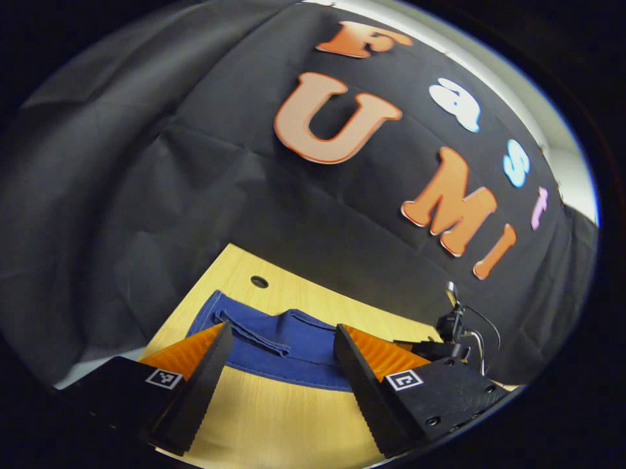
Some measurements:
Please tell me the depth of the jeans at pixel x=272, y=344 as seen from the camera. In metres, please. Approx. 0.353 m.
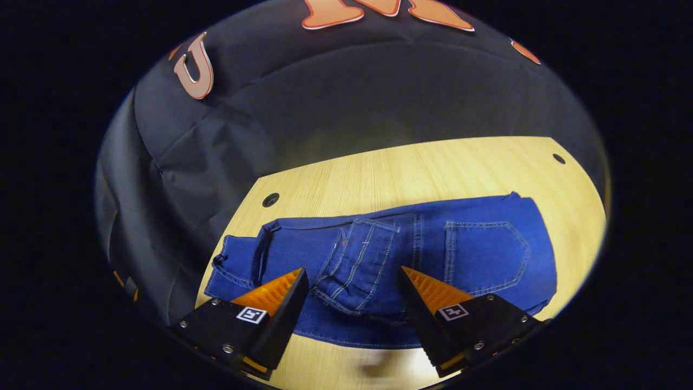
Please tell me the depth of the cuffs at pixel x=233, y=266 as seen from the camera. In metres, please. Approx. 0.257 m.
